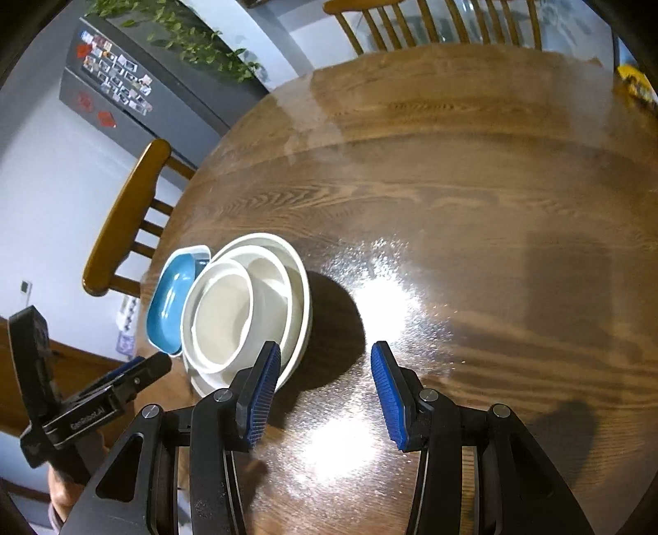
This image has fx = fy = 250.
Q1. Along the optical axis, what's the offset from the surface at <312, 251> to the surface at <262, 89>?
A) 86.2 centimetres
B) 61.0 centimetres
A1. A) 86.2 centimetres

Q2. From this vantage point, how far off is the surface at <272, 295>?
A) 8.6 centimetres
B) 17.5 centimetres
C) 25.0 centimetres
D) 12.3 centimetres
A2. B) 17.5 centimetres

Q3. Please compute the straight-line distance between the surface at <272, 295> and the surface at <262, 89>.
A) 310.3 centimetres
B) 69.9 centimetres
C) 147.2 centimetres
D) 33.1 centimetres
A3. C) 147.2 centimetres

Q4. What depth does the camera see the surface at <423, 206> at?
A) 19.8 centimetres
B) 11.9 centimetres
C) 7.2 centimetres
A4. A) 19.8 centimetres

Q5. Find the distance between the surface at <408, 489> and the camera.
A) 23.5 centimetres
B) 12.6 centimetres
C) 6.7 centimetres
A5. B) 12.6 centimetres

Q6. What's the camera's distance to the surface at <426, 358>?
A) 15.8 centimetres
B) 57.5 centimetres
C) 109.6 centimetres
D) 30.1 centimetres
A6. A) 15.8 centimetres

